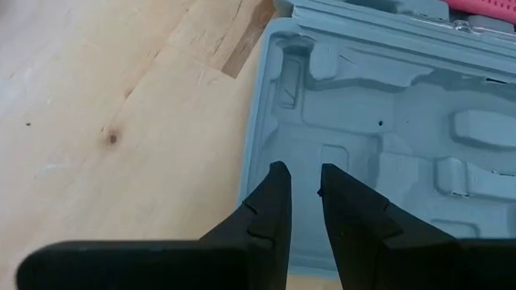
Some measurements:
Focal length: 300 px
Need to know: does aligning with the tool case at pixel (426, 104) require a leftward move of the jaws? Format: JSON

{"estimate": false}

How far in front of the tool tip does the tool case at pixel (426, 104) sit along the gripper's axis, ignoring sideways offset? Answer in mm. No need to be exact. Format: JSON

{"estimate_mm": 78}

